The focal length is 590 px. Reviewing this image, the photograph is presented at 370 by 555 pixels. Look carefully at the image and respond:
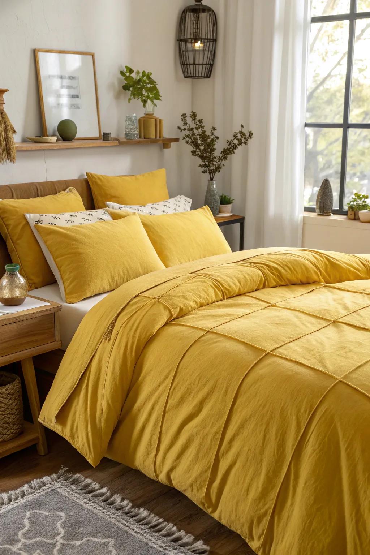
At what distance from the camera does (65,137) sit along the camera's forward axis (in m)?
3.37

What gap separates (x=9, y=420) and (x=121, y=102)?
224 centimetres

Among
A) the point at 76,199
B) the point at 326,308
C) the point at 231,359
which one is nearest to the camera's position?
the point at 231,359

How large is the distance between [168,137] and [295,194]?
100 centimetres

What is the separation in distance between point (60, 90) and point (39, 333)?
1636 mm

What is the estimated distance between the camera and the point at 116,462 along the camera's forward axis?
2455mm

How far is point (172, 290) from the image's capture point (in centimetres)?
229

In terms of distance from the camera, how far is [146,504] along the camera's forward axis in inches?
85.7

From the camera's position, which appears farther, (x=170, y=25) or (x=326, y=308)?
(x=170, y=25)

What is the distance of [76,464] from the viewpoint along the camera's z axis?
243 cm

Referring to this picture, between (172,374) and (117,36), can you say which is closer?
(172,374)

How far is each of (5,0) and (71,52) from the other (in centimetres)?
47

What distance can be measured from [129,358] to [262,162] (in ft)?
8.12

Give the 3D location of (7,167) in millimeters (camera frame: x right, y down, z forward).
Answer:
(-954, -590, 3178)

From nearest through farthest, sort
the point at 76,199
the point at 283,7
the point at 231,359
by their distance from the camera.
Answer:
the point at 231,359 < the point at 76,199 < the point at 283,7

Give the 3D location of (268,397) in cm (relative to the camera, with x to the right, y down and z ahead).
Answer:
(25, 36, 180)

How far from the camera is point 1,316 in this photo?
7.52ft

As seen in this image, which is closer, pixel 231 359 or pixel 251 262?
pixel 231 359

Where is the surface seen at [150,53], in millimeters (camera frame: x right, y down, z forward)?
(-231, -1516, 4008)

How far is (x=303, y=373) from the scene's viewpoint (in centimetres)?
179

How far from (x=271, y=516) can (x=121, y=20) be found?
10.3 feet

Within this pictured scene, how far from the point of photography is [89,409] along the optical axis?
7.34 feet

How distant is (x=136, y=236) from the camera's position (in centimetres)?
293
